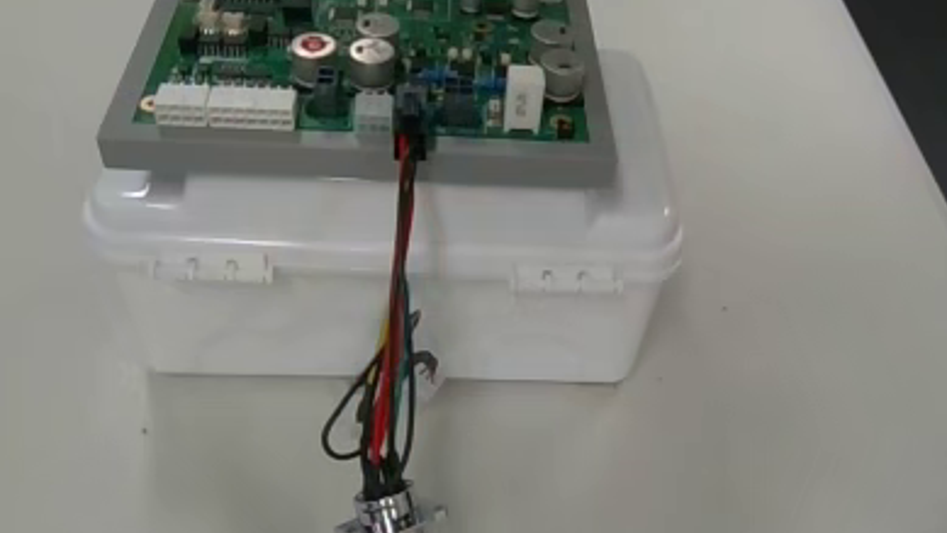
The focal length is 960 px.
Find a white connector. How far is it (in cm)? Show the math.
Pixel: (171, 103)
Edges: (154, 104), (205, 104)
Size in pixels = 205 - 154 = 51 px
Physical size ~ 1.8 cm
Distance from the camera = focal length * physical size / size in pixels = 960 * 1.8 / 51 = 33.9 cm
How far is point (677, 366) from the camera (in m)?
0.508
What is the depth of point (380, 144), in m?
0.367
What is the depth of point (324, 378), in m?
0.469
